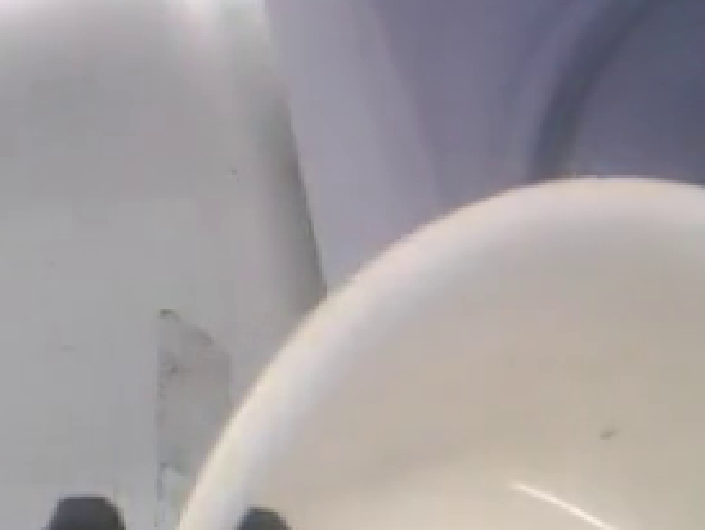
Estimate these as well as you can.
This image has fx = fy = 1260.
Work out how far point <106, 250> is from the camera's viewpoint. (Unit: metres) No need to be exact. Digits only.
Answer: 0.28
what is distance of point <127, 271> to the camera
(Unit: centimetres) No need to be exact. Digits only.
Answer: 28
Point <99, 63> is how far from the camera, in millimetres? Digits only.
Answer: 291
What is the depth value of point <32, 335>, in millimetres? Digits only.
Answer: 262
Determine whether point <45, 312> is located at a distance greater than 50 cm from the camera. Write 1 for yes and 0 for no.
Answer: 0
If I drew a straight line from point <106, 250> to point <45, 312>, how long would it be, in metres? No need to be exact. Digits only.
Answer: 0.02
